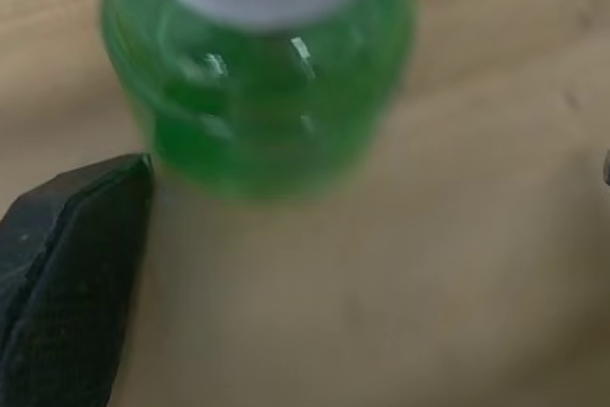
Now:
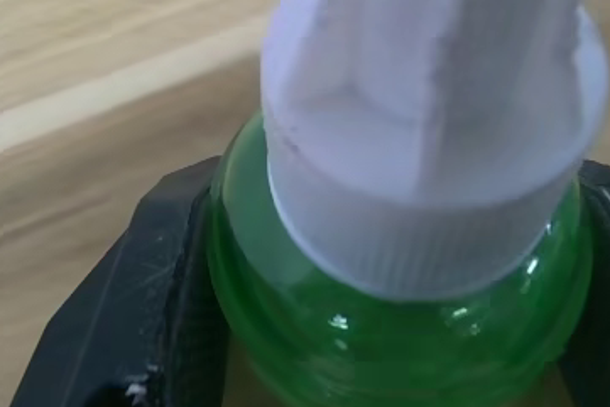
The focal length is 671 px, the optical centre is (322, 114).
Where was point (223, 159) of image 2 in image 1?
moved
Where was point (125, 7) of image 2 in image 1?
out of view
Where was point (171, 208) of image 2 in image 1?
on the gripper
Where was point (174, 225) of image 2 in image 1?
on the gripper
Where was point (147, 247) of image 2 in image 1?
on the gripper
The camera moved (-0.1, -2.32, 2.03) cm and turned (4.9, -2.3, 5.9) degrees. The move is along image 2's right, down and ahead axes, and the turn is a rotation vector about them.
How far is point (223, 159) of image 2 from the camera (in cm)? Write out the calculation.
Match in image 1: it moved, so can't triangulate
Estimated depth ≈ 7.4 cm
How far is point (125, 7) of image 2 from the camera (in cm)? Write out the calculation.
Match in image 1: out of view, so can't triangulate
Estimated depth ≈ 13.4 cm
